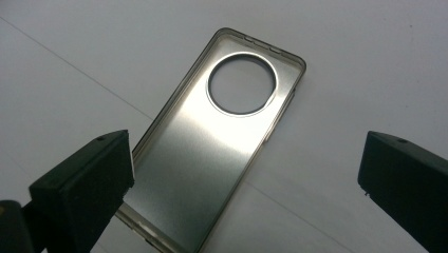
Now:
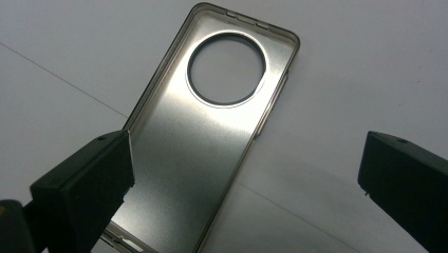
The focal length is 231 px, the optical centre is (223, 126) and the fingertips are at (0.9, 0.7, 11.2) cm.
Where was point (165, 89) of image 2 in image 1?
[186, 98]
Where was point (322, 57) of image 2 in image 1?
[325, 80]
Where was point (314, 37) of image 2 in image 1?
[319, 63]
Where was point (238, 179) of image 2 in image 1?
[246, 179]
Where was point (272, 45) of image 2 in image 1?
[282, 67]
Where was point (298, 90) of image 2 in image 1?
[303, 106]
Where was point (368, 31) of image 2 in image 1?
[365, 61]
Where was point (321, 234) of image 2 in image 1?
[317, 232]
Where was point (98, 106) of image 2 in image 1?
[127, 109]
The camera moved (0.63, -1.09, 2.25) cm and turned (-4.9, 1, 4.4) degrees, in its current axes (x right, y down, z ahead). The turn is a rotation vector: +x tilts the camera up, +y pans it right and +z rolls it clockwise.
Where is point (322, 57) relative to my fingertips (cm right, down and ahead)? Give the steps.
In image 1: (325, 80)
Lens distortion: small
Without the rotation = (325, 80) rotated by (4.9, -1, -4.4) degrees = (318, 52)
Disparity in y = 52 - 57 = -5 px, too small to triangulate
Depth by eye: about 15.3 cm
Right of the camera = (x - centre x) * depth / focal length = (322 - 223) * 15.3 / 231 = 6.6 cm
Down from the camera = (y - centre y) * depth / focal length = (57 - 126) * 15.3 / 231 = -4.6 cm
From the fingertips = (right, down, depth) - fingertips = (6.6, -4.6, 15.3) - (0.9, 0.7, 11.2) = (5.7, -5.3, 4.1) cm
Between the fingers? no
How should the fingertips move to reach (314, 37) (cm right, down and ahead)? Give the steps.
In image 1: (319, 63)
Lens distortion: small
Without the rotation = (319, 63) rotated by (4.9, -1, -4.4) degrees = (311, 34)
Disparity in x = 311 - 314 = -3 px, too small to triangulate
Depth by eye: about 15.7 cm
Right of the camera = (x - centre x) * depth / focal length = (314 - 223) * 15.7 / 231 = 6.2 cm
Down from the camera = (y - centre y) * depth / focal length = (37 - 126) * 15.7 / 231 = -6.0 cm
From the fingertips = (right, down, depth) - fingertips = (6.2, -6.0, 15.7) - (0.9, 0.7, 11.2) = (5.3, -6.7, 4.5) cm
Between the fingers? no
